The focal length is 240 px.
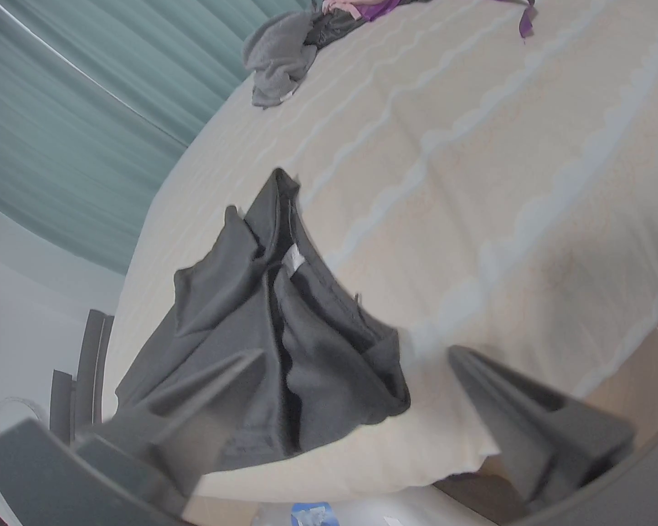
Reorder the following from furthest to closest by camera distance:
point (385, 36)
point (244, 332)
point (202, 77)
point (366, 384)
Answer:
1. point (202, 77)
2. point (385, 36)
3. point (244, 332)
4. point (366, 384)

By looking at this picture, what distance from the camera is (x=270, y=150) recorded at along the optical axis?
29.2cm

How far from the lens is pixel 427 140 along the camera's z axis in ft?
0.445

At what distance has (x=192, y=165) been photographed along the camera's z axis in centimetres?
68.7

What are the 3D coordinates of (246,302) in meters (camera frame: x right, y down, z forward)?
(-0.064, 0.031, 0.180)

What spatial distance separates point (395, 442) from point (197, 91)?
1.814m

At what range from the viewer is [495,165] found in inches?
3.97

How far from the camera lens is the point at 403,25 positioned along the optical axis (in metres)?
0.221

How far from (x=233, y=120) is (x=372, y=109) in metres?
0.562

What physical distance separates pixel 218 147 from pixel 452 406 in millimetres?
652

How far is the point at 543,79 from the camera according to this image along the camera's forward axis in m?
0.087

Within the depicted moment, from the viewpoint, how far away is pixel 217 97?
48.91 inches

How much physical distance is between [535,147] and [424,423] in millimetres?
149

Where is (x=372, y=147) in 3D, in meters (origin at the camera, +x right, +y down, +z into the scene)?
(0.033, -0.090, 0.168)

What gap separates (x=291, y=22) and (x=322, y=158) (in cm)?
38.7

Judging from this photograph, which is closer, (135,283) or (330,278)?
(330,278)

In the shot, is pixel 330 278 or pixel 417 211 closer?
pixel 417 211

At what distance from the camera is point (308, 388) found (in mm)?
116

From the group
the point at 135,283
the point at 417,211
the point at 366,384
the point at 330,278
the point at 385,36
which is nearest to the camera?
the point at 366,384

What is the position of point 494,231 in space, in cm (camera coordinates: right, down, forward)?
(7.7, -1.3, 9.4)

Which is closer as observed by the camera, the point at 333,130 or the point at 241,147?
the point at 333,130

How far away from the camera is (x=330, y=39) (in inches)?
14.12

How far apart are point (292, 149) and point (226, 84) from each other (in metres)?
1.504
